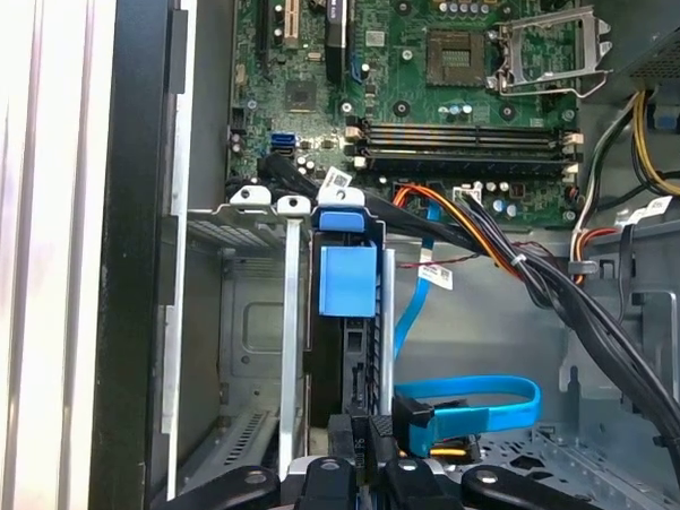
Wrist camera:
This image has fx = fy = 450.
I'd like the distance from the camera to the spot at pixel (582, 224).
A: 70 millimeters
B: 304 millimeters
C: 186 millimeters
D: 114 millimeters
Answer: B
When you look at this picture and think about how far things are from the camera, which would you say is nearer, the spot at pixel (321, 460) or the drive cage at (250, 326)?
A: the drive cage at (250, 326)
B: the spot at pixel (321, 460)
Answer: B
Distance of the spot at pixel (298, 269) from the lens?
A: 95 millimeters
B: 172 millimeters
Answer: B
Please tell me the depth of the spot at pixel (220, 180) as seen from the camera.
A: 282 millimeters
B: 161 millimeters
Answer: A
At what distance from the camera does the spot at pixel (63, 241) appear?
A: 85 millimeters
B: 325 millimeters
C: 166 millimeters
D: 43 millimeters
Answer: B
